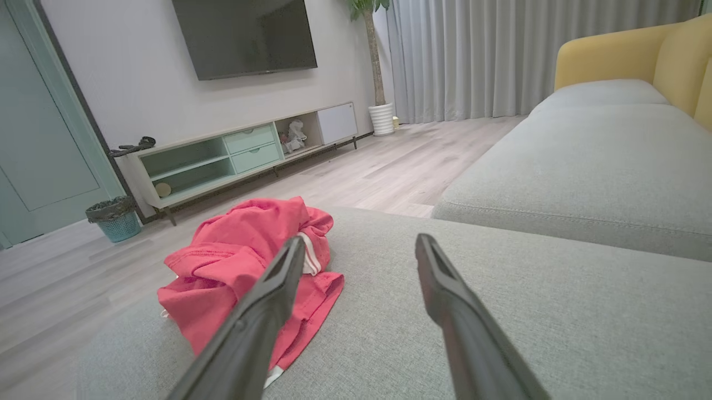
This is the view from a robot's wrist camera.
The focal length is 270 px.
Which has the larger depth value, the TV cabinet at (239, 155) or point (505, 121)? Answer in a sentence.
Depth comparison of the TV cabinet at (239, 155) and point (505, 121): the farther is point (505, 121).

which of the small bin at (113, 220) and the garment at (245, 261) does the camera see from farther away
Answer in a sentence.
Comparing the small bin at (113, 220) with the garment at (245, 261), the object at greater depth is the small bin.

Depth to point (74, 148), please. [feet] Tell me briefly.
The distance from the camera to point (74, 148) is 6.3 feet.

